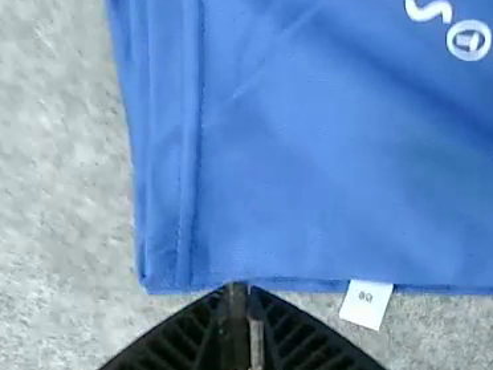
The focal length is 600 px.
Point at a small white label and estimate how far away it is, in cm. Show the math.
Position in the image: (366, 303)
Endpoints: (358, 323), (372, 282)
Size in the image = sqrt((372 - 358)^2 + (323 - 282)^2) = 43 px
Actual size ≈ 1.6 cm
Depth = focal length * actual size / size in the image = 600 * 1.6 / 43 = 22.3 cm
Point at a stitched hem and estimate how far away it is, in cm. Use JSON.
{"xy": [159, 90], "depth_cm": 19.6}
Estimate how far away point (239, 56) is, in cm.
19.2
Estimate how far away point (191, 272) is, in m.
0.21
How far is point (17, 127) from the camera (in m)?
0.20
